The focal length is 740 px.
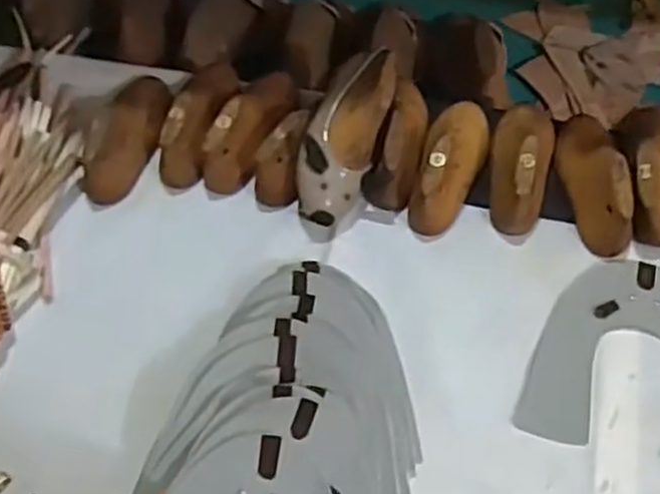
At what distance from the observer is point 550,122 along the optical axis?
641 mm

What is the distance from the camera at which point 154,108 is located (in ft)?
2.187

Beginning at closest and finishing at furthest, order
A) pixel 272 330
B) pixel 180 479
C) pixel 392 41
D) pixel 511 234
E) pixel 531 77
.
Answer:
pixel 180 479 → pixel 272 330 → pixel 511 234 → pixel 392 41 → pixel 531 77

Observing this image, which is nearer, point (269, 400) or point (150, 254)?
point (269, 400)

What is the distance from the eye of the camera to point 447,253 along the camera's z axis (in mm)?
599

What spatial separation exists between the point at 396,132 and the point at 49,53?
14.13 inches

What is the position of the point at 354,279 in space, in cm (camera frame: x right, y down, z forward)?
(1.9, 2.5, 57.7)

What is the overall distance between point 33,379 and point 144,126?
229 millimetres

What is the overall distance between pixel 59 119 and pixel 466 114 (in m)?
0.356

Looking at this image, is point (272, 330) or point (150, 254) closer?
point (272, 330)

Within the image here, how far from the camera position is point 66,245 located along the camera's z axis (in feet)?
1.996

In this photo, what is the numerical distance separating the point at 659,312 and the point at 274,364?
295mm

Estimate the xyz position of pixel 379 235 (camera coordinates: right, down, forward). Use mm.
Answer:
(41, -9, 608)

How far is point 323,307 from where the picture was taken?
54.7cm

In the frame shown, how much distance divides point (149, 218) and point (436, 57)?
1.353 ft

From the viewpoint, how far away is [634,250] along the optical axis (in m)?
0.592

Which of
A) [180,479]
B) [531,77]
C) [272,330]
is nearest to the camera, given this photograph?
[180,479]

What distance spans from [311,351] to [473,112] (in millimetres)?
267

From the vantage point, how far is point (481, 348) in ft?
1.801

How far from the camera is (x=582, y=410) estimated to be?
0.518m

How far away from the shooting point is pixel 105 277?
0.592 m

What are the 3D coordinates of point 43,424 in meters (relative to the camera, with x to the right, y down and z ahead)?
(-0.203, 0.126, 0.527)

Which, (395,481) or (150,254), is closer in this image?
(395,481)
